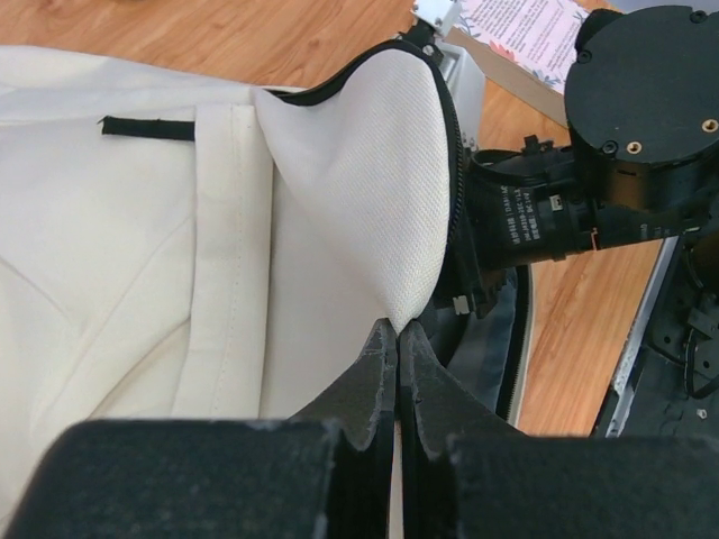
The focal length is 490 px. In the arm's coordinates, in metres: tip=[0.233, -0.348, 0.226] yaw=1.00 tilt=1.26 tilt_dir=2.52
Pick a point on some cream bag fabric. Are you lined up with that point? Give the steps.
Cream bag fabric: at (161, 277)
Where the gripper would land if it went straight down: (398, 331)
Error right in the image ≈ -0.116 m
Error up in the image ≈ 0.060 m
Image right, in the arm's axes = (cos(yaw), sin(yaw)) = (cos(1.00), sin(1.00)) = (0.540, 0.841)
Image up, in the arm's axes = (-sin(yaw), cos(yaw)) = (-0.841, 0.540)
Move = error right × image right + error up × image up = -0.116 × (0.540, 0.841) + 0.060 × (-0.841, 0.540) = (-0.113, -0.065) m
Goal = tip + move = (0.233, -0.348) + (-0.113, -0.065) = (0.120, -0.413) m
Distance to move = √((-0.113)² + (-0.065)²) = 0.130 m
Lined up (within 0.02 m)? 0.130 ≥ 0.02, so no
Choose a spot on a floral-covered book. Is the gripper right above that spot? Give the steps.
Floral-covered book: at (515, 34)
Where the gripper would land if it went straight down: (398, 331)
Error right in the image ≈ 0.138 m
Error up in the image ≈ 0.340 m
Image right, in the arm's axes = (cos(yaw), sin(yaw)) = (cos(1.00), sin(1.00)) = (0.540, 0.841)
Image up, in the arm's axes = (-sin(yaw), cos(yaw)) = (-0.841, 0.540)
Move = error right × image right + error up × image up = 0.138 × (0.540, 0.841) + 0.340 × (-0.841, 0.540) = (-0.211, 0.300) m
Goal = tip + move = (0.233, -0.348) + (-0.211, 0.300) = (0.022, -0.048) m
Distance to move = √((-0.211)² + 0.300²) = 0.367 m
Lined up (within 0.02 m)? 0.367 ≥ 0.02, so no
